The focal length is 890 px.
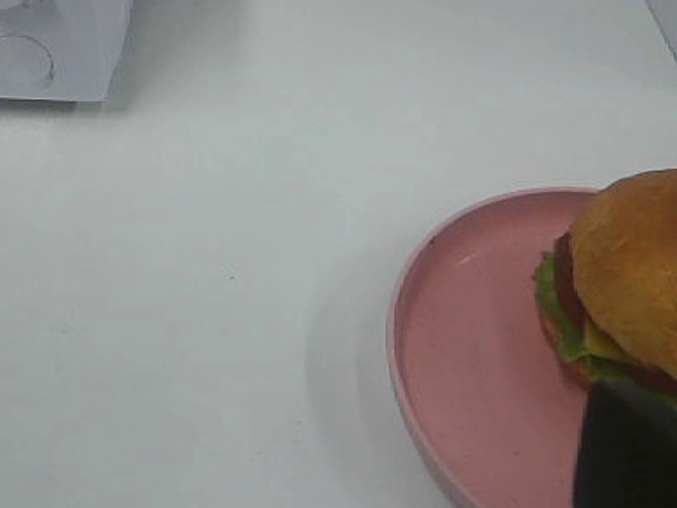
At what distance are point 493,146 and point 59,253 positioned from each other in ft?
0.808

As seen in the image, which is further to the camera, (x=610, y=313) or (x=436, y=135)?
(x=436, y=135)

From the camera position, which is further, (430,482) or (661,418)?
(430,482)

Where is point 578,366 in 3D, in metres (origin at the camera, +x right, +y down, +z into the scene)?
(0.102, 0.048, 0.400)

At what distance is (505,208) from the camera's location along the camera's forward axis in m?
0.450

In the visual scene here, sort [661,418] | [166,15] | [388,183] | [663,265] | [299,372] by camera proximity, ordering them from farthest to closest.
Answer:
[166,15]
[388,183]
[299,372]
[663,265]
[661,418]

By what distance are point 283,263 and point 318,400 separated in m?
0.079

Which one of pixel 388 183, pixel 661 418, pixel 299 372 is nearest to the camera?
pixel 661 418

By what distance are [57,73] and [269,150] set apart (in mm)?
124

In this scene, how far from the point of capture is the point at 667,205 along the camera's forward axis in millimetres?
358

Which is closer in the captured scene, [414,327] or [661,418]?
[661,418]

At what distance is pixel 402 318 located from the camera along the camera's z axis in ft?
1.331

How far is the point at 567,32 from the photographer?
58.4 cm

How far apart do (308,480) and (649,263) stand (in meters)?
0.159

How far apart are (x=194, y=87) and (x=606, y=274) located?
0.277 meters

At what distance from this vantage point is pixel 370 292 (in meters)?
0.438

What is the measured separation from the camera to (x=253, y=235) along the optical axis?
1.496 ft

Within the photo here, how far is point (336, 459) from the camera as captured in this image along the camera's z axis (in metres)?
0.380

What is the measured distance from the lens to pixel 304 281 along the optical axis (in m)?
0.439

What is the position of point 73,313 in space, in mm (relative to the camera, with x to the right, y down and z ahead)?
(-126, 29, 417)

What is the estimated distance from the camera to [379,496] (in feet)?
1.218

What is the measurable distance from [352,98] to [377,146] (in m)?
0.043

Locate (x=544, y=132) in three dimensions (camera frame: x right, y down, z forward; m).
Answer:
(0.117, -0.070, 0.521)
